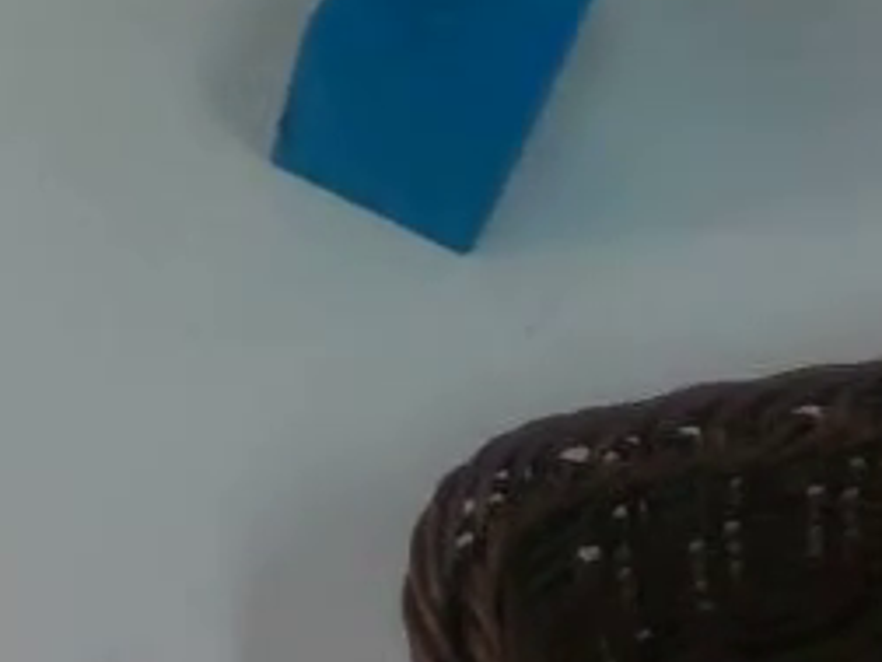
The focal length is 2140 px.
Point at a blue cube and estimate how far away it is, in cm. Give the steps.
Pixel: (435, 61)
Edges: (316, 9), (541, 114)
Size in pixels = √((541 − 316)² + (114 − 9)²) = 248 px
Actual size ≈ 4.9 cm
Depth = focal length × actual size / size in pixels = 2140 × 4.9 / 248 = 42.3 cm
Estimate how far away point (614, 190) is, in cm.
47.4
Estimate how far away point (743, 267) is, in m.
0.47
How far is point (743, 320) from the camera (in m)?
0.46
